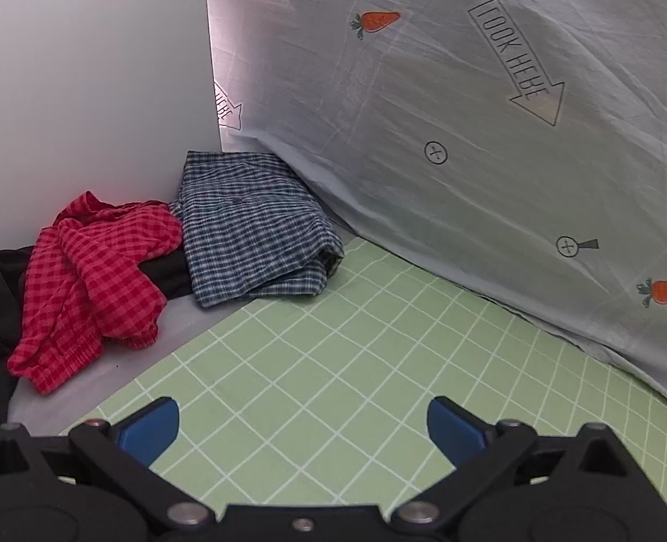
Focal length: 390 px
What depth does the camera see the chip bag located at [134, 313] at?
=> I'd need a view that shows the chip bag, and this one doesn't.
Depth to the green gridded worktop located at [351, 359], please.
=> About 0.398m.
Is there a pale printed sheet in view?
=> Yes.
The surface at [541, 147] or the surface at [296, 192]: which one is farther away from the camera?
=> I'd go with the surface at [296, 192].
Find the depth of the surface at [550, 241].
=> Around 0.412m.
